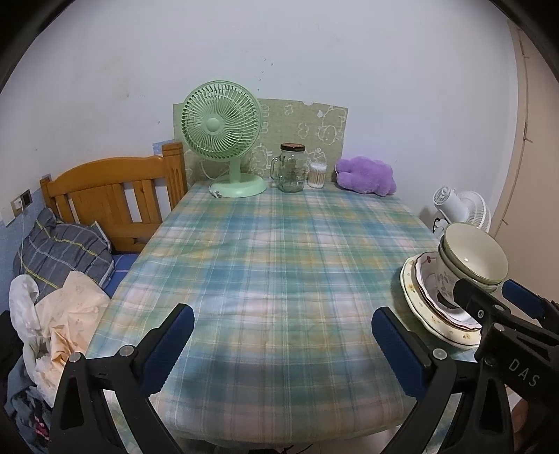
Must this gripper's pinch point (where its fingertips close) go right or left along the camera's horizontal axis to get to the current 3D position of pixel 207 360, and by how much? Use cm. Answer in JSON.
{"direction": "left", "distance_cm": 8.5}

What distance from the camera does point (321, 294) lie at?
30.8 centimetres

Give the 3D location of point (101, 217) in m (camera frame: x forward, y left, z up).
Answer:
(0.718, 0.824, 0.121)

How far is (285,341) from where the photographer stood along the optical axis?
24.1cm

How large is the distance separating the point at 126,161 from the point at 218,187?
42.2 centimetres

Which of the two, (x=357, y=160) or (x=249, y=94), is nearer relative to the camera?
(x=249, y=94)

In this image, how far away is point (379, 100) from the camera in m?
0.562

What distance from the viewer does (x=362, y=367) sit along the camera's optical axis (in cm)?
21.1

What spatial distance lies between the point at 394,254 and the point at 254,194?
398 millimetres

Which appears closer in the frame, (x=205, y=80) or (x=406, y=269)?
(x=406, y=269)

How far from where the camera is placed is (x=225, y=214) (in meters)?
0.490

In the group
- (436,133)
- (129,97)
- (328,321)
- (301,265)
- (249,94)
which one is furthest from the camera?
(436,133)

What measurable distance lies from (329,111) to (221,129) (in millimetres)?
382

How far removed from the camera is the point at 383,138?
0.647 m

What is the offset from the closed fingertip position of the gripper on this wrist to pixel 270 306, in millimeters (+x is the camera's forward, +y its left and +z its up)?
(154, 15, -51)

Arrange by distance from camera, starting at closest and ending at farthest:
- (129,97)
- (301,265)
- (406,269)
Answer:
(406,269)
(301,265)
(129,97)

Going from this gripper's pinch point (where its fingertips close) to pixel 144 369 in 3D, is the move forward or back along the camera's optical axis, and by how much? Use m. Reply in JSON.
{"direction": "back", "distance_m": 0.075}

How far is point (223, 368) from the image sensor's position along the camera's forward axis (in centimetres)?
20.4

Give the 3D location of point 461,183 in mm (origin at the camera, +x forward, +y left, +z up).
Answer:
(732, -862, 288)

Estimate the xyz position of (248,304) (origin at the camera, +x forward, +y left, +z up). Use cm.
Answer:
(28.4, 4.5, -8.4)

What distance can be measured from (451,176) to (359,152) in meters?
0.497

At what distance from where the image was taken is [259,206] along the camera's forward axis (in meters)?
0.531

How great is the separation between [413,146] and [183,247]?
84.2cm

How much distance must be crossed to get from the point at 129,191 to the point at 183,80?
482 mm

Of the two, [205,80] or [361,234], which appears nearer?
[361,234]

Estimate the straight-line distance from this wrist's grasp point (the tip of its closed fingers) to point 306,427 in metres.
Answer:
0.151

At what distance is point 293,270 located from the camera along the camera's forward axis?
0.348 m
